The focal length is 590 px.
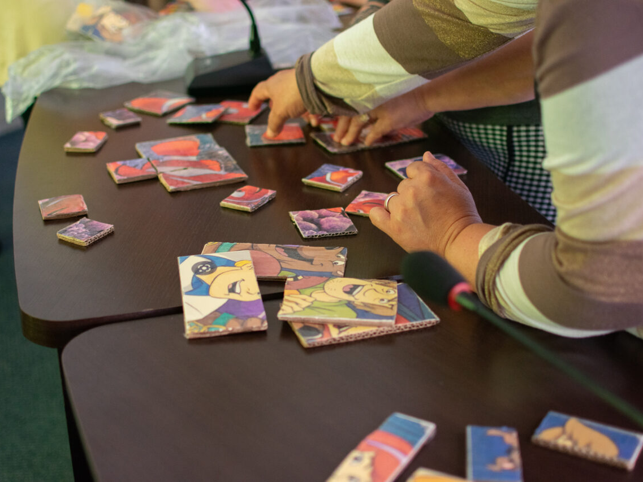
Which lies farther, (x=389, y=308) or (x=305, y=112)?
(x=305, y=112)

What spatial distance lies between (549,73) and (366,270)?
341 millimetres

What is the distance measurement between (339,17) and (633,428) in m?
1.82

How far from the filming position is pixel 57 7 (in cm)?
167

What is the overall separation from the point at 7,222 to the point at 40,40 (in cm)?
101

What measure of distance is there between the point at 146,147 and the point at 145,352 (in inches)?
23.2

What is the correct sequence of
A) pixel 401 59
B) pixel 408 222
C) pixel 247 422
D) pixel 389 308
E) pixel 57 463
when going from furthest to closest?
pixel 57 463, pixel 401 59, pixel 408 222, pixel 389 308, pixel 247 422

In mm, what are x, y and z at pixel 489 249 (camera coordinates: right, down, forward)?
(188, 10, 667)

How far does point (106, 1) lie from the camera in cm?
177

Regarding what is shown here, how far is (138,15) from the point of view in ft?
5.75

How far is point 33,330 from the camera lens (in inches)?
26.6

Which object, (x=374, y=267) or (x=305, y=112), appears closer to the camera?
(x=374, y=267)

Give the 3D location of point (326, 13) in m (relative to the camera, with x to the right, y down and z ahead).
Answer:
(0.01, -0.74, 1.93)

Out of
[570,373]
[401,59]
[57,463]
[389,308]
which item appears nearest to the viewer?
[570,373]

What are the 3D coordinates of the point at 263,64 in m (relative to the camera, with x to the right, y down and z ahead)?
(-0.14, -0.44, 1.47)

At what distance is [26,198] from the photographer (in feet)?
3.13

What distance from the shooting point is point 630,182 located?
504 mm

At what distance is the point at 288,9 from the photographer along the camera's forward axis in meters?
1.89

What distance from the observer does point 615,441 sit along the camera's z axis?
0.52 m

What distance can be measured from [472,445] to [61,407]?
4.57 ft

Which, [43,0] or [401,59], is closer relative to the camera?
[401,59]

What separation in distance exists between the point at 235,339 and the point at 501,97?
0.76 metres

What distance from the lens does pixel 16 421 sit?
1.55 metres
